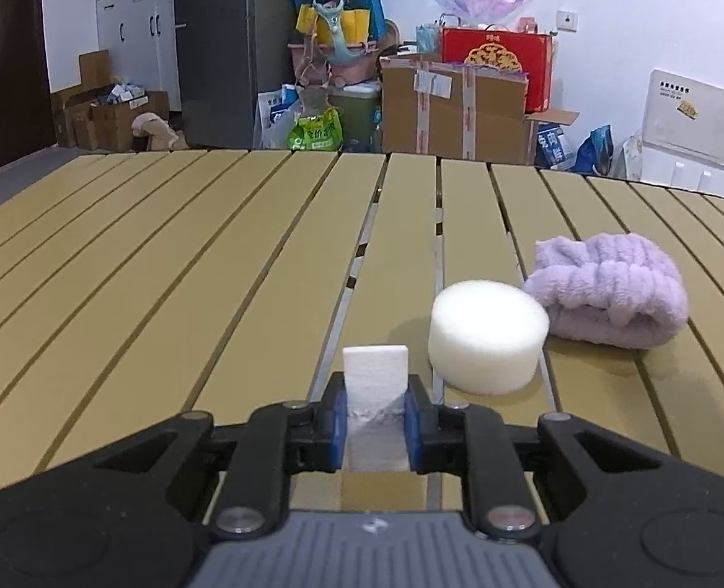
Depth comparison between point 167,104 and the folded lilac cloth at 610,289: which is farther? Answer in a sentence.

Checking point 167,104 against the folded lilac cloth at 610,289, the farther from the camera turns out to be point 167,104.

Is the white foam disc at 487,335 less than 6 in away from where the picture was taken?

No.

Which is more close to camera, the thin white foam slab at 375,375 or the slatted table at 132,261? Answer in a sentence.

Of the thin white foam slab at 375,375 and the slatted table at 132,261, the lower depth value goes to the thin white foam slab.

What is the distance between the folded lilac cloth at 610,289 and point 105,77, measured point to point? Answer in a sentence.

Between the folded lilac cloth at 610,289 and point 105,77, the distance is 137.5 in.

What's the range from the camera to point 366,321? Tell me briefly.

Point 366,321 sits 10.8 in from the camera.

Find the distance between point 582,30 and the camera. Tell me briefly.

The camera's distance to point 582,30 comes out to 60.9 in.

What distance separates point 139,250 from the camera? Answer in a sentence.

Seen from the camera, point 139,250 lies at a depth of 13.7 in.

Please report the distance between the lens and point 105,77. Tell me briefly.

Point 105,77 appears at a camera distance of 105.2 in.

